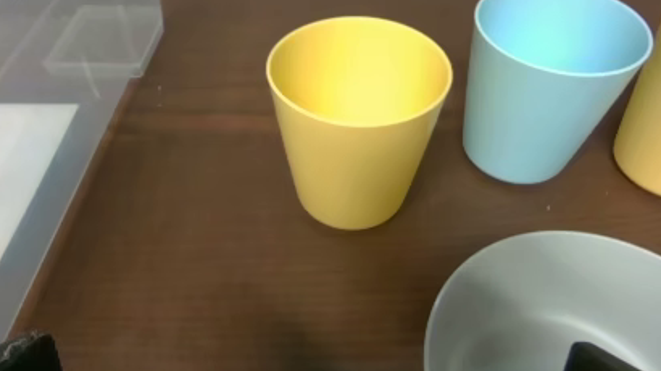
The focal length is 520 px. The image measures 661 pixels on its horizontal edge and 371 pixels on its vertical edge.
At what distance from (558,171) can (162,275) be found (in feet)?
0.70

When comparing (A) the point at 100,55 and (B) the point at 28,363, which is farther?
(A) the point at 100,55

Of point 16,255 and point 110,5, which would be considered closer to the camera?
point 16,255

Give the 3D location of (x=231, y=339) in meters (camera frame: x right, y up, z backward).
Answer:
(-0.043, -0.066, -0.223)

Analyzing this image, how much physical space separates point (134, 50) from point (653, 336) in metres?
0.32

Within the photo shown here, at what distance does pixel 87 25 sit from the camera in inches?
9.98

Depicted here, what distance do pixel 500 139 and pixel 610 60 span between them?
2.37 inches

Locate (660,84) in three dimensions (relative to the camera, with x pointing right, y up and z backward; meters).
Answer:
(0.151, 0.046, -0.247)

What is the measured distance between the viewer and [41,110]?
0.22 metres

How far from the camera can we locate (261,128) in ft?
1.02

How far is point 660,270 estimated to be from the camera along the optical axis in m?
0.20

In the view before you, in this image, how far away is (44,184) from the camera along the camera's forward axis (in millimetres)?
236

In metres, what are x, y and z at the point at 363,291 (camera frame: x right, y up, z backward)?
(0.015, -0.048, -0.240)

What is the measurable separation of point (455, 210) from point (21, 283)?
210 millimetres

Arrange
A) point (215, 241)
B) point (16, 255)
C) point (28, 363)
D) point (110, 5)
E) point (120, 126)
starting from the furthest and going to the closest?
point (120, 126)
point (110, 5)
point (215, 241)
point (16, 255)
point (28, 363)

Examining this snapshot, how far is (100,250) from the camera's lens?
0.25 meters

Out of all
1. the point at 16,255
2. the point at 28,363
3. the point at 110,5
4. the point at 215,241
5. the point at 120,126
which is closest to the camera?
the point at 28,363

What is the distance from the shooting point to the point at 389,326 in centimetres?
22.8

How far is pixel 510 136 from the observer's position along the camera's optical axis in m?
0.26

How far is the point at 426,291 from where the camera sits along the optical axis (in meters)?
0.24

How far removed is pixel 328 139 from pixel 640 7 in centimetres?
33.0

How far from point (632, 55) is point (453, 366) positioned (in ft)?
0.51

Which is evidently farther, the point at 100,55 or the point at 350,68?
the point at 100,55
